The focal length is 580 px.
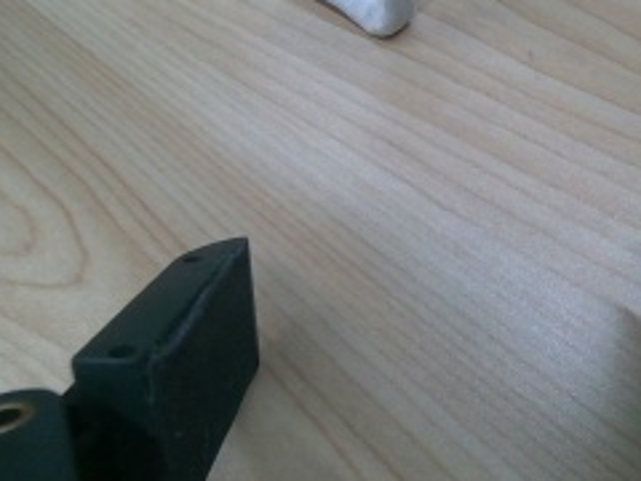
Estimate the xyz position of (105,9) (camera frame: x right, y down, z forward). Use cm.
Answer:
(-5.4, -5.9, 15.8)

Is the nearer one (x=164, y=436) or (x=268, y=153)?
(x=164, y=436)

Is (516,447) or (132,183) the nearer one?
(516,447)

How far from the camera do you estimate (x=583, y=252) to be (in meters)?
0.108

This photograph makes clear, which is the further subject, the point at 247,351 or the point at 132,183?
the point at 132,183

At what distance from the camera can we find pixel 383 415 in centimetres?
9.9

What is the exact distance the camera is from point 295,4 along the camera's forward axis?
151 mm

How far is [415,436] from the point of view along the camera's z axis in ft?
0.316

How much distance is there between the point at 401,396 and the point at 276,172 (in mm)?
54

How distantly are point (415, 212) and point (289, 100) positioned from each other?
4.2 cm

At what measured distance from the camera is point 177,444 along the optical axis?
66mm

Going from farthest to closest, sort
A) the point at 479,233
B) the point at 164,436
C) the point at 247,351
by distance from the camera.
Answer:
the point at 479,233 > the point at 247,351 > the point at 164,436

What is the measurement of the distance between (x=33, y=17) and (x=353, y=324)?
119 mm

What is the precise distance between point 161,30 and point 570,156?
4.10 inches

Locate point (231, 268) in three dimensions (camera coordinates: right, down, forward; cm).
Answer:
(-1.2, 0.4, 8.1)

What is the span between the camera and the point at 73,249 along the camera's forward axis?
4.83 inches

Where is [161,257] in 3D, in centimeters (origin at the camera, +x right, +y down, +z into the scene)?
(-3.0, 0.3, 11.9)

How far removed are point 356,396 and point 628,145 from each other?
7.9 cm

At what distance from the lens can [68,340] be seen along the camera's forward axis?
11.3cm

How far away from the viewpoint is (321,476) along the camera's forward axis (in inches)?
3.76

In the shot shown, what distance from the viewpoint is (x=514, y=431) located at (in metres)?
0.094

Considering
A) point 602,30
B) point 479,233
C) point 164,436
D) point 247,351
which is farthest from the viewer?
point 602,30

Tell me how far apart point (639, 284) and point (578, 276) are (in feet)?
0.038
